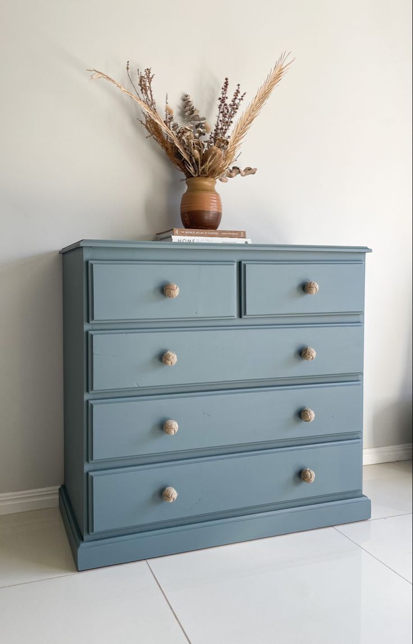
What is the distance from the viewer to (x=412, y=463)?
2428 millimetres

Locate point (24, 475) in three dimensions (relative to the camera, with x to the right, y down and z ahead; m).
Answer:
(-0.64, 0.54, 1.88)

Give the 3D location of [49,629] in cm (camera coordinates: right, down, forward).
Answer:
(-37, 72, 127)

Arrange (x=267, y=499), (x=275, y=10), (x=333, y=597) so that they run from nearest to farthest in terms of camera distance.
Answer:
1. (x=333, y=597)
2. (x=267, y=499)
3. (x=275, y=10)

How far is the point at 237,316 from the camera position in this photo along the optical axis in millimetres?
1621

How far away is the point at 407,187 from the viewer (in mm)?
2402

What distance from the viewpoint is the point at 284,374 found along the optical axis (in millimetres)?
1688

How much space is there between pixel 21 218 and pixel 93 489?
925 mm

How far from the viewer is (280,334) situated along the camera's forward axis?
5.49ft

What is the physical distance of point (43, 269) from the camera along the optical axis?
184 cm

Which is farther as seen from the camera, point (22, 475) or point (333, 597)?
point (22, 475)

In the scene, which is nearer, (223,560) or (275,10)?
(223,560)

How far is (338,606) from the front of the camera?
4.50 ft

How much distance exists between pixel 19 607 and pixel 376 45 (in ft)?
7.93

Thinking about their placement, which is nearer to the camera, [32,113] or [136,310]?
[136,310]

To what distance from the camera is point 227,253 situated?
5.21ft

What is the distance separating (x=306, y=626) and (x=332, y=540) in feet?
1.40

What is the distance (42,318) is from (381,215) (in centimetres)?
150

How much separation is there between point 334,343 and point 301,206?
27.9 inches

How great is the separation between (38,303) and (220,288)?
676 millimetres

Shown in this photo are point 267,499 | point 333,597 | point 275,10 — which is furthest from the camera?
point 275,10

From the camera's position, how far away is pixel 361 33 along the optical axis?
225 centimetres

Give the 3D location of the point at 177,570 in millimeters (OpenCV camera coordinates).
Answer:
(-81, 698, 1507)
